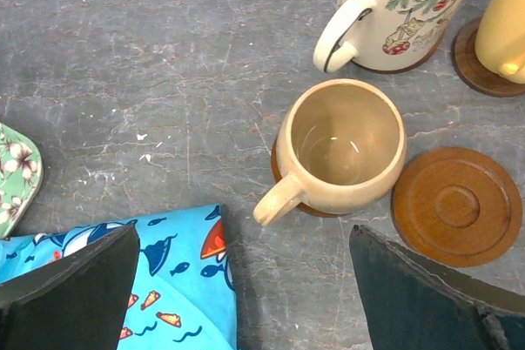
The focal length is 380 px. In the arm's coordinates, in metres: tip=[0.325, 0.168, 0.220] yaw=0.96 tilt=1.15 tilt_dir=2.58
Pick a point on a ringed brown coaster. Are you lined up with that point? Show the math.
Ringed brown coaster: at (457, 208)
Going straight down, the gripper lands at: (272, 264)
Offset right in the image ≈ 0.169 m
Offset up in the image ≈ 0.049 m
Image right, in the arm's axes = (cos(yaw), sin(yaw)) = (cos(0.96), sin(0.96)) = (0.574, 0.819)
Image up, in the arm's axes = (-sin(yaw), cos(yaw)) = (-0.819, 0.574)
Move = offset right · image right + offset up · image up = 0.169 · (0.574, 0.819) + 0.049 · (-0.819, 0.574) = (0.057, 0.167) m
Target = tip + move = (0.325, 0.168) + (0.057, 0.167) = (0.382, 0.335) m
Length of the move = √(0.057² + 0.167²) = 0.176 m
Lined up (within 0.02 m)? 0.176 ≥ 0.02, so no
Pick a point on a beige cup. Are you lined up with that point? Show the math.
Beige cup: at (339, 149)
Going straight down, the gripper lands at: (272, 264)
Offset right in the image ≈ 0.067 m
Offset up in the image ≈ 0.105 m
Image right, in the arm's axes = (cos(yaw), sin(yaw)) = (cos(0.96), sin(0.96)) = (0.574, 0.819)
Image up, in the arm's axes = (-sin(yaw), cos(yaw)) = (-0.819, 0.574)
Move = offset right · image right + offset up · image up = 0.067 · (0.574, 0.819) + 0.105 · (-0.819, 0.574) = (-0.048, 0.115) m
Target = tip + move = (0.325, 0.168) + (-0.048, 0.115) = (0.277, 0.283) m
Length of the move = √((-0.048)² + 0.115²) = 0.125 m
Lined up (within 0.02 m)? 0.125 ≥ 0.02, so no
